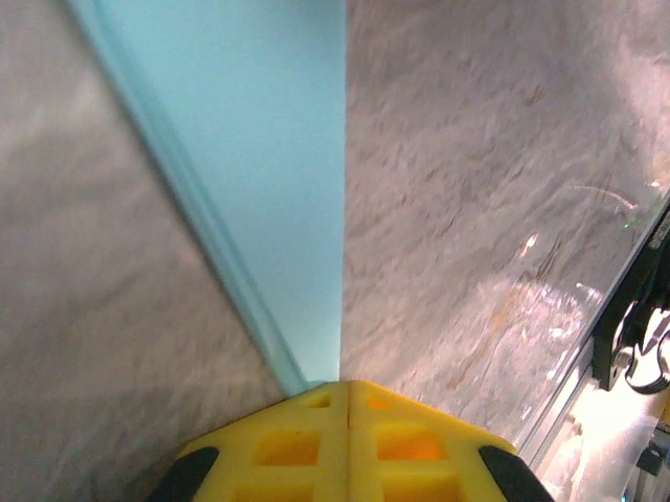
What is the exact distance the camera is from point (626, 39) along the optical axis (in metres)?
0.151

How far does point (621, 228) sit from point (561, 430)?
12.8cm

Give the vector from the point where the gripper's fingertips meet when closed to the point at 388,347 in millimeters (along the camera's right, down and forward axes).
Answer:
(11, -11, 9)

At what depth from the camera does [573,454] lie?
0.966ft

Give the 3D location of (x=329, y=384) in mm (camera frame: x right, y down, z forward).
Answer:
(-2, 28, 88)

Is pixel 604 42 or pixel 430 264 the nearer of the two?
pixel 430 264

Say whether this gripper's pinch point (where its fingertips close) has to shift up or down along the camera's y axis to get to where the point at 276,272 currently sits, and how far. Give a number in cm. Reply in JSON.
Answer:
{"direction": "up", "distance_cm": 3.1}

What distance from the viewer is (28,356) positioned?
0.050m

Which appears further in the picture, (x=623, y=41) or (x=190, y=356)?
(x=623, y=41)

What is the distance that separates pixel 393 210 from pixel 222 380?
0.048 m

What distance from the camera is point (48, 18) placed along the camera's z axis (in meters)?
0.043

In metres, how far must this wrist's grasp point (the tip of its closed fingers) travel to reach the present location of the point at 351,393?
0.012

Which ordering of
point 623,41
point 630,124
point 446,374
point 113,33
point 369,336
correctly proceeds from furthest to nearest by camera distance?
1. point 630,124
2. point 623,41
3. point 446,374
4. point 369,336
5. point 113,33

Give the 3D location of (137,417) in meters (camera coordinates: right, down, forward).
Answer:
(-0.031, 0.025, 0.062)

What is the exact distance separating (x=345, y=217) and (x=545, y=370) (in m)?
0.163

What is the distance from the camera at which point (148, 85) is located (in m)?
0.051

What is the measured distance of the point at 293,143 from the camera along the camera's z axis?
0.067 metres

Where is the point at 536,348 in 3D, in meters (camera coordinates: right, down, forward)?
(0.085, 0.042, 0.177)

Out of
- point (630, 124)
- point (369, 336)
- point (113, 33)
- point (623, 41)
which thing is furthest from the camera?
point (630, 124)

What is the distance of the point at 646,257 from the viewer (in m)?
0.263

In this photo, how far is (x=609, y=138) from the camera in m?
0.168

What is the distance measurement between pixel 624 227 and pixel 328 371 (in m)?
0.211

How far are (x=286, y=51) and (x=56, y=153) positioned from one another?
0.035m

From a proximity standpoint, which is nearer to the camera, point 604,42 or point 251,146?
point 251,146

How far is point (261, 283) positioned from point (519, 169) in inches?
3.57

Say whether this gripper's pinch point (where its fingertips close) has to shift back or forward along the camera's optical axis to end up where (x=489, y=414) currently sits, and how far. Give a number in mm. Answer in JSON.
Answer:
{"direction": "forward", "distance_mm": 68}

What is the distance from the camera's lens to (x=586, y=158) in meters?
0.157
